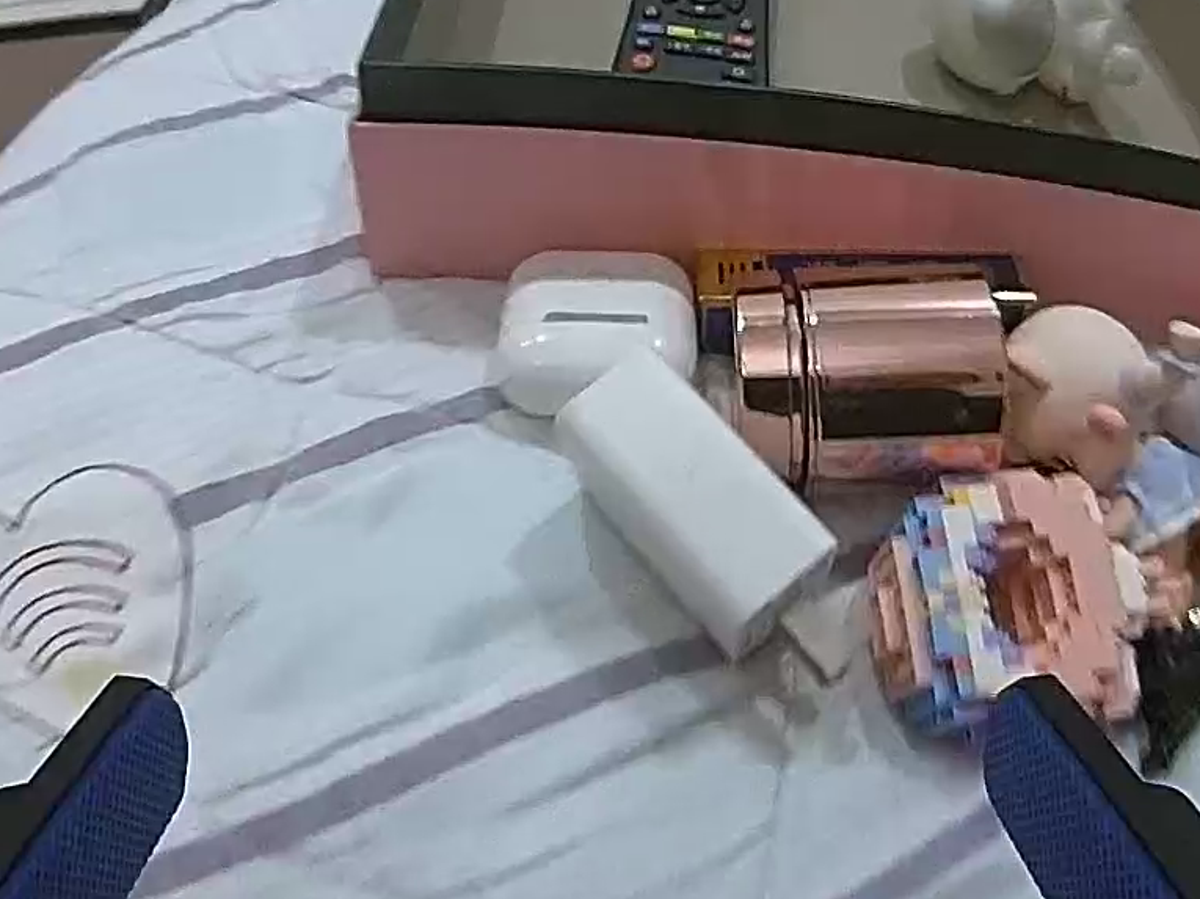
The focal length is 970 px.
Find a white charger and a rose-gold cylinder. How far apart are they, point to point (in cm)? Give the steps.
White charger: at (664, 468), depth ≈ 15.9 cm
Rose-gold cylinder: at (855, 375), depth ≈ 17.1 cm
Offset across the image ≈ 4.0 cm
Depth offset = 17.1 - 15.9 = 1.2 cm
Straight-line distance = √(offset across the image² + depth offset²) = √(4.0² + 1.2²) = 4.2 cm
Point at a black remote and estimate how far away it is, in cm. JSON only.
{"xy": [698, 22], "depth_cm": 27.5}
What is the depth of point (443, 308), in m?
0.222
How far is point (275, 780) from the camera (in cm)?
15.4
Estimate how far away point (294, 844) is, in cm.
14.7
